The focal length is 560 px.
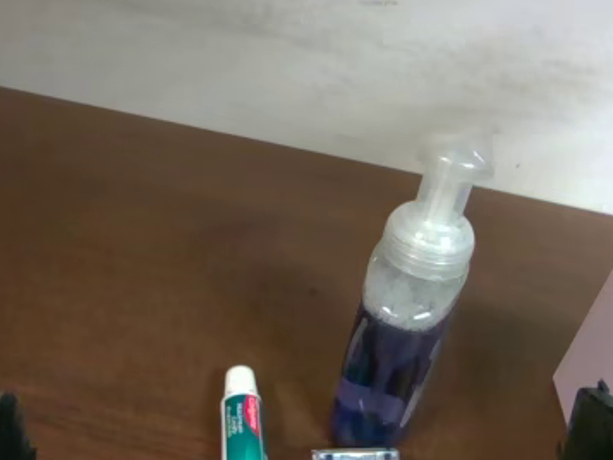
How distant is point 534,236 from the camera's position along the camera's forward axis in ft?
1.800

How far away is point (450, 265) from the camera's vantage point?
241mm

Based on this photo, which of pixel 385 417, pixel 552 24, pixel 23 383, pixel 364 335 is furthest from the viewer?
pixel 552 24

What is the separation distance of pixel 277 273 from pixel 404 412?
17.2cm

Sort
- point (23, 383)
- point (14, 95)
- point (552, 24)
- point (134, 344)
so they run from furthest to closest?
point (14, 95) → point (552, 24) → point (134, 344) → point (23, 383)

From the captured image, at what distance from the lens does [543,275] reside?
487 mm

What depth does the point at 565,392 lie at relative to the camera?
0.355 meters

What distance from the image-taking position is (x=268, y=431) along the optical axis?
30.4cm

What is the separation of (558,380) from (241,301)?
0.220 metres

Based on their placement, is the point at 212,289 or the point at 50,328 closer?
the point at 50,328

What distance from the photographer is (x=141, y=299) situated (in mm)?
381

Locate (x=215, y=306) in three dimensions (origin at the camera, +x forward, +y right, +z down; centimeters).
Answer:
(38.5, -6.3, 5.3)

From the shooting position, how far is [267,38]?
0.582 m

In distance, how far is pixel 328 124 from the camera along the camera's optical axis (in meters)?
0.619

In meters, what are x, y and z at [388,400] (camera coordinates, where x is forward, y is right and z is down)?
(0.277, 0.041, 0.084)

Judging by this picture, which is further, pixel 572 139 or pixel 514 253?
pixel 572 139

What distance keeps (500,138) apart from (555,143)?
0.057m

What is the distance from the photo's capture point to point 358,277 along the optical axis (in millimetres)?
442

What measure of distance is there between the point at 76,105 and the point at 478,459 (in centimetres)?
56.6

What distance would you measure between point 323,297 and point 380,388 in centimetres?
14.6

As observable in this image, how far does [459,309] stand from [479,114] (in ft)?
0.832

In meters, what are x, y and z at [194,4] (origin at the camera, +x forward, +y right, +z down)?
(0.576, -0.116, -0.235)

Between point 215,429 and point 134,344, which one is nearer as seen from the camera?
point 215,429
